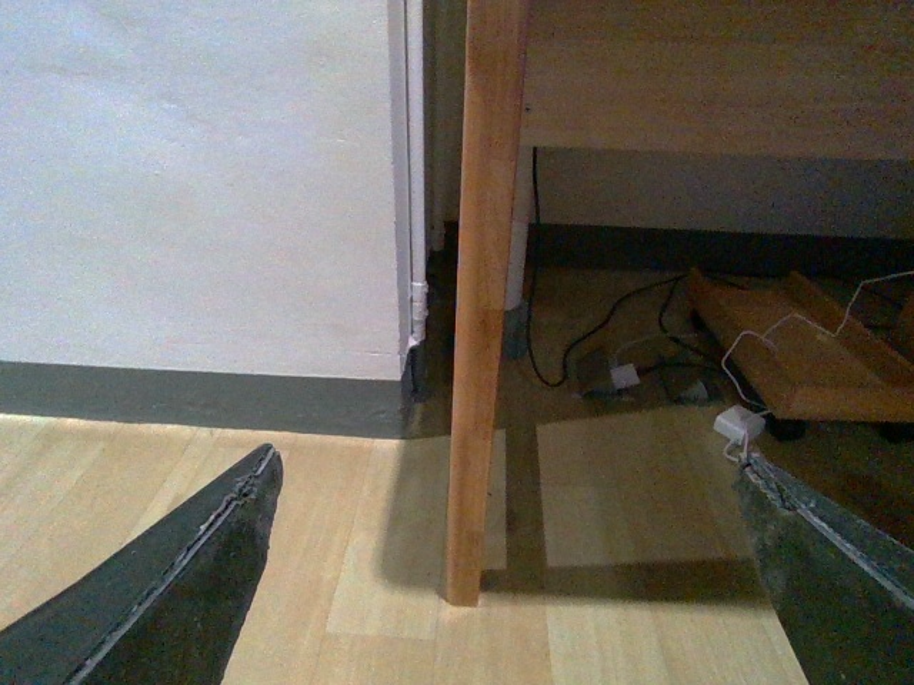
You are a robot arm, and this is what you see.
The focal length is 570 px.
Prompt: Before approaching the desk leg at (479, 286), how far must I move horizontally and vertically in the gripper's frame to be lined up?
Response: right 0.9 cm, down 10.1 cm

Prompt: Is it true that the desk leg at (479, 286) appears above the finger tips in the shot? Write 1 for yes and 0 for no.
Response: 1

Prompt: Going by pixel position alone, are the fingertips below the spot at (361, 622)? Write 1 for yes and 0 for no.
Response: 0

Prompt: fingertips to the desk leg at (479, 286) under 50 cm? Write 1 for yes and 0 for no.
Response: 1

